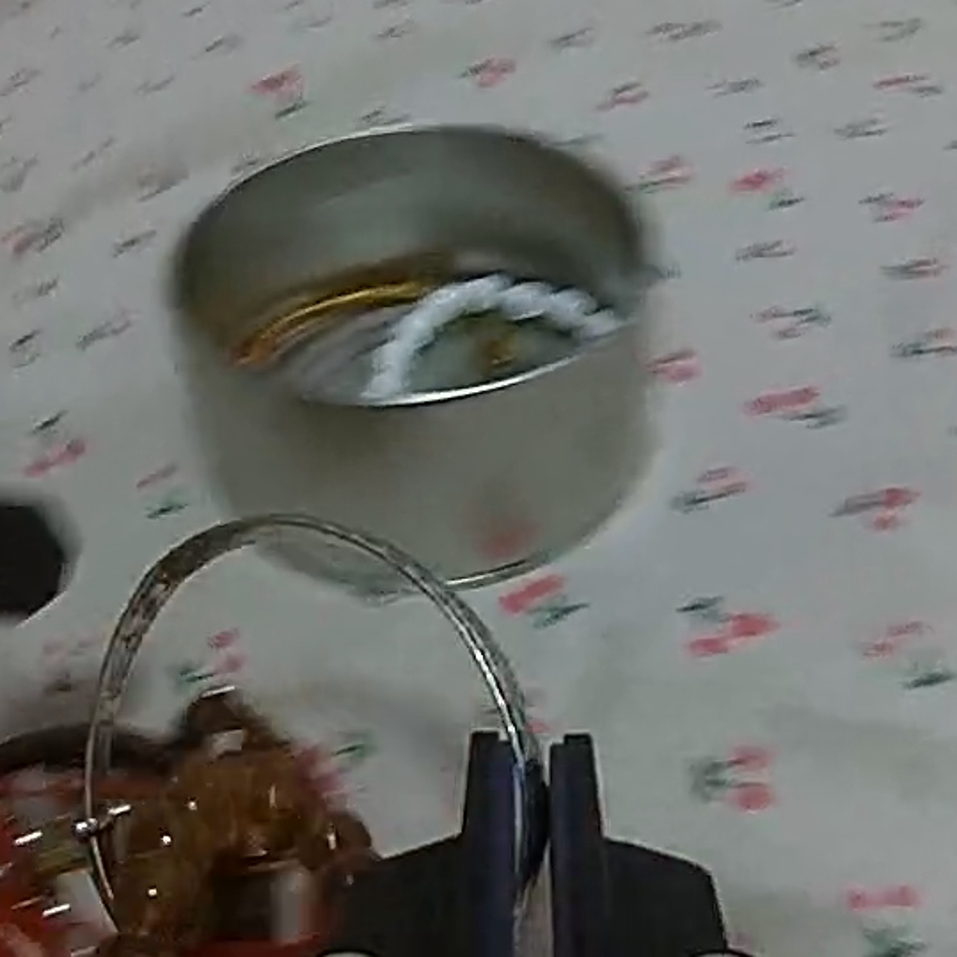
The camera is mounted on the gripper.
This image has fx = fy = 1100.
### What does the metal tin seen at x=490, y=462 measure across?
Best guess: 3.4 inches.

